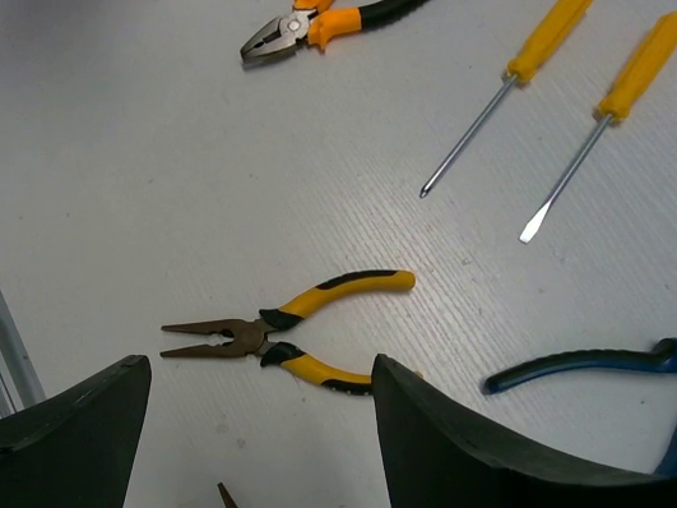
**Which way should I slide the crop box to centre the screwdriver seen at <655, 50>, right or left?**
right

**If the robot clears objects from left to right in the image, which does it pick first, the screwdriver seen at <655, 50> or the yellow-black pliers seen at <247, 335>?**
the yellow-black pliers

